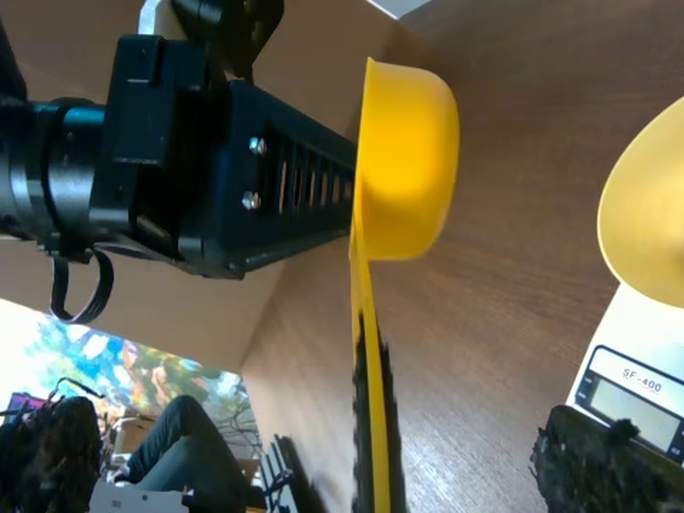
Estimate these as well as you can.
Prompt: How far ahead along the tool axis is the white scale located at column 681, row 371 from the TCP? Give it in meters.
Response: 0.126

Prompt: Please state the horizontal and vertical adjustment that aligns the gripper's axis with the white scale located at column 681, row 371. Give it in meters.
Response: 0.189 right; 0.086 down

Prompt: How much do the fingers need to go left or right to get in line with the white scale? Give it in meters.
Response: 0.189 right

